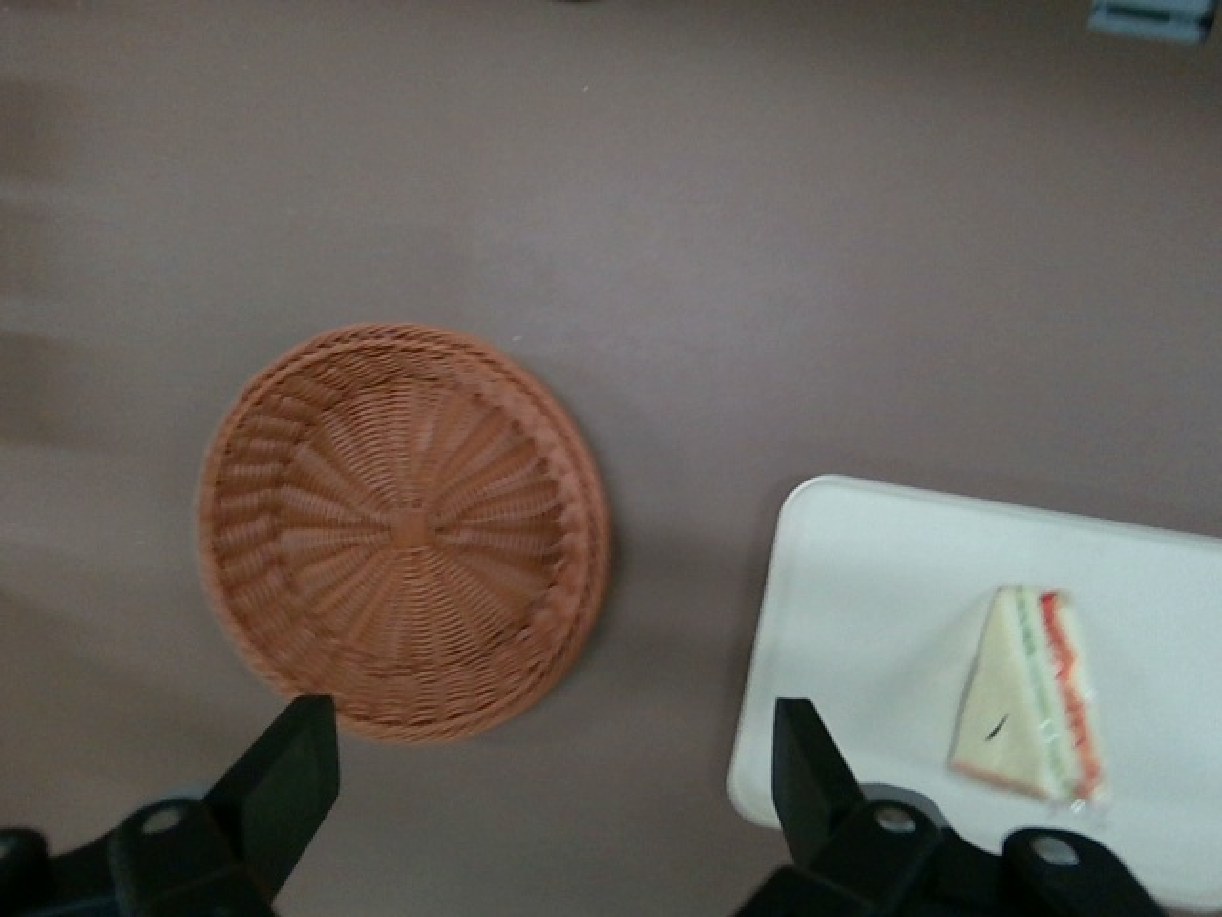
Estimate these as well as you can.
Query: need width of the sandwich at <1032, 698>
Result: ~84 millimeters
Query: Depth to the basket at <403, 526>, please.
Result: ~550 millimeters
Query: What would the sandwich at <1032, 698> measure tip to tip?
Result: ~144 millimeters
